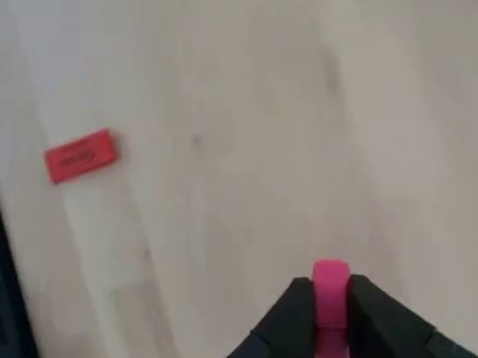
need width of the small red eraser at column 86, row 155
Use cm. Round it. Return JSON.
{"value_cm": 2}
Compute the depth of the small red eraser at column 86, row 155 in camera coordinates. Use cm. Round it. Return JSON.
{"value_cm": 26}
